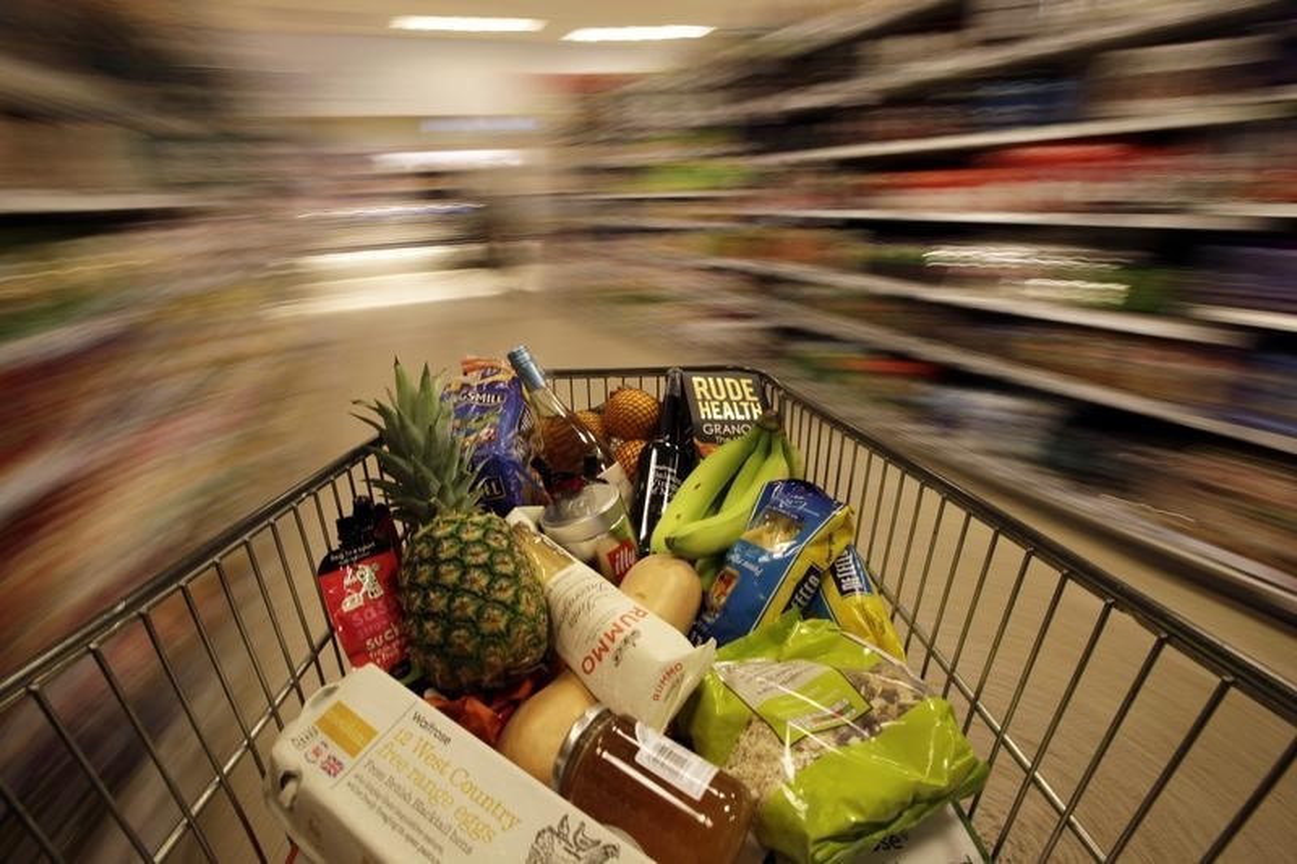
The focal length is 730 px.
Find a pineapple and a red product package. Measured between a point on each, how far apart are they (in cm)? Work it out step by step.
Pineapple: pixel (453, 551), depth: about 60.1 cm
Red product package: pixel (365, 597), depth: about 62.8 cm
Offset across the image: about 9.4 cm
Depth offset = 62.8 - 60.1 = 2.7 cm
Straight-line distance = sqrt(offset across the image^2 + depth offset^2) = sqrt(9.4^2 + 2.7^2) = 9.8 cm
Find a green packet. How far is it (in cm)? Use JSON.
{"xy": [829, 738], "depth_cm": 51.5}
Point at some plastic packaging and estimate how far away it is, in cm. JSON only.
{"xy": [613, 636], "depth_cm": 57.1}
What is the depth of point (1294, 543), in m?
1.09
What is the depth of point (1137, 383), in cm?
128.1
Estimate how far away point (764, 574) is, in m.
0.67
